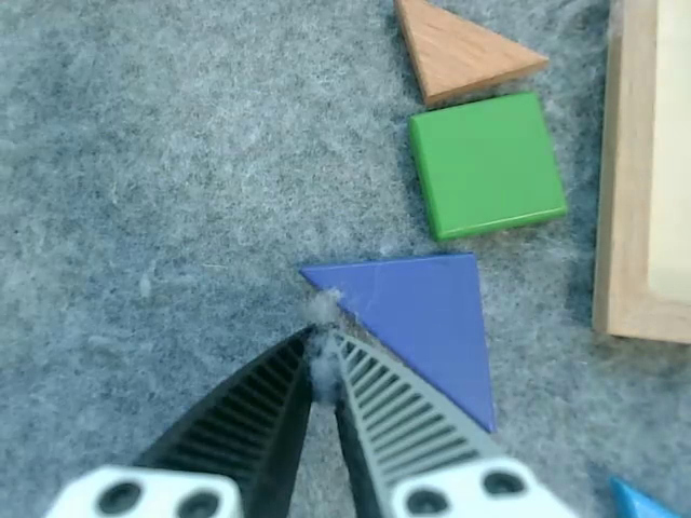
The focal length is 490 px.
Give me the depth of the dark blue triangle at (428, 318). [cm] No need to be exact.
13 centimetres.
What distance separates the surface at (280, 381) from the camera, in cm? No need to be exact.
10 centimetres.
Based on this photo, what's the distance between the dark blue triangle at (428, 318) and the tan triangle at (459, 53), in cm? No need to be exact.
7 centimetres.
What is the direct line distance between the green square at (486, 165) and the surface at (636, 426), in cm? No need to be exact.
8 centimetres.
